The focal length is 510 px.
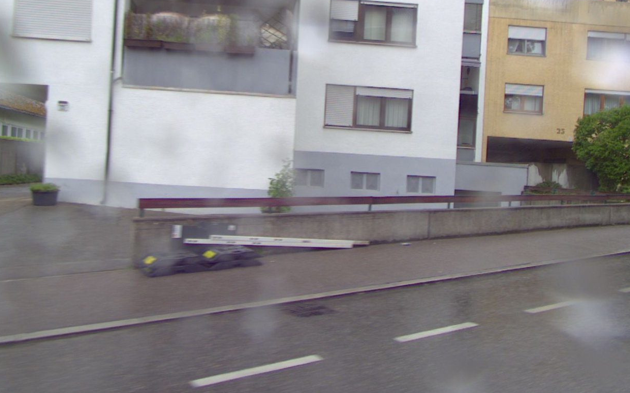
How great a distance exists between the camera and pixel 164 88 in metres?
12.5

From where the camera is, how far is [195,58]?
1248 centimetres

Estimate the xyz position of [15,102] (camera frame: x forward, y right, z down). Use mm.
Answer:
(27916, -17486, -5242)

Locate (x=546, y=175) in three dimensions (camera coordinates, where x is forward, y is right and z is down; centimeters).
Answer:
(2145, 922, -84)

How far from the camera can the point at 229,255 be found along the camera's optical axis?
23.3 feet

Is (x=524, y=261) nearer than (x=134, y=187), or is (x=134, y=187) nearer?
(x=524, y=261)

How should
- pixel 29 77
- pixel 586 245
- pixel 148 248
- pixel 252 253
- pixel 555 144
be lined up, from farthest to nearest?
1. pixel 555 144
2. pixel 29 77
3. pixel 586 245
4. pixel 252 253
5. pixel 148 248

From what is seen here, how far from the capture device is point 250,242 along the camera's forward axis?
770cm

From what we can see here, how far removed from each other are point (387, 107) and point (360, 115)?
38.4 inches

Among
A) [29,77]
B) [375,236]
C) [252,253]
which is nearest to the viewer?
[252,253]

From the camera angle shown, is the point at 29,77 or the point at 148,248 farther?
the point at 29,77

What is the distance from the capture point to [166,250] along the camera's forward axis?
679cm

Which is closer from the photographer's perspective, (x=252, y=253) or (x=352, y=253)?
(x=252, y=253)

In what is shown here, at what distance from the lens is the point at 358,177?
1709 cm

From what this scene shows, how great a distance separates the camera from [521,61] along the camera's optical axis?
25890 mm

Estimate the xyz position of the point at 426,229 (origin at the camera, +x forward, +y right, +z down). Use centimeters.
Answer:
(1008, 211, 60)

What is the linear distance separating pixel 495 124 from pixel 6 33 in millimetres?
21674

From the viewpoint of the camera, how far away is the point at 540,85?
1028 inches

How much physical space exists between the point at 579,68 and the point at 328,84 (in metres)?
16.0

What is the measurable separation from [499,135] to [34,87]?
73.8 ft

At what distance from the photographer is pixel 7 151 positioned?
22.5 metres

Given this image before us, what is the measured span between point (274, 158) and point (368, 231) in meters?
4.54

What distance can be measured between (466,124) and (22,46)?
20.9m
